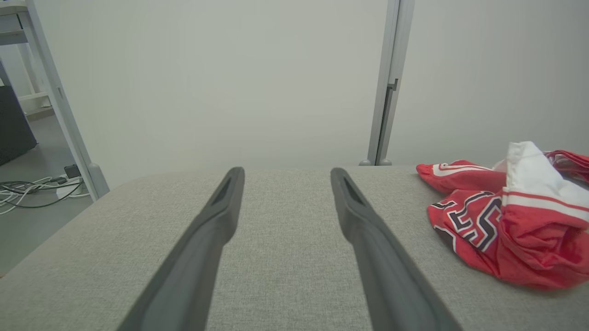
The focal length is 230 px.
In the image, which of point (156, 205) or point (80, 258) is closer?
point (80, 258)

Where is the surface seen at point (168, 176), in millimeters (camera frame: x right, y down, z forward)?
(-264, 36, 472)

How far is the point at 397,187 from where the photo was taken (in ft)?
1.217

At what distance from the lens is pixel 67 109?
0.697 m

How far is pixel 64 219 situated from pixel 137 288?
3.422 ft

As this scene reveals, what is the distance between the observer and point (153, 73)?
2.110 ft

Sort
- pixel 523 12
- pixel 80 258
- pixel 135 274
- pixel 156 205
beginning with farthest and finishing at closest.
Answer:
pixel 523 12, pixel 156 205, pixel 80 258, pixel 135 274

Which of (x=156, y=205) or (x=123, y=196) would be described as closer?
(x=156, y=205)

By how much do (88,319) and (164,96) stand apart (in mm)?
619

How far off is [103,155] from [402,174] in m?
0.931

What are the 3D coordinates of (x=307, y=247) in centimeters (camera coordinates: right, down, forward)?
(1.6, 10.2, 26.2)

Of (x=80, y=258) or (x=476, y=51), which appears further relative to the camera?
(x=476, y=51)

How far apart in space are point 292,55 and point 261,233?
0.510 m

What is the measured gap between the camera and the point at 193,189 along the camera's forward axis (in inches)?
15.73

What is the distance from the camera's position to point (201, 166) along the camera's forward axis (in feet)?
2.537

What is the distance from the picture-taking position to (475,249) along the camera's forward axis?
230 mm

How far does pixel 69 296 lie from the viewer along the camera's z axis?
0.705 feet

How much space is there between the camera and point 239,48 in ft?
2.008

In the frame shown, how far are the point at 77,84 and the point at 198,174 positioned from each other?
21.99 inches

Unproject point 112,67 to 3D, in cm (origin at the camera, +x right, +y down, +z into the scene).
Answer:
(-52.5, -26.9, 63.5)

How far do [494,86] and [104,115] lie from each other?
3.947 feet

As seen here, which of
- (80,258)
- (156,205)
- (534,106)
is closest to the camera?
(80,258)

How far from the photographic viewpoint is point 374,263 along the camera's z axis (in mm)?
65
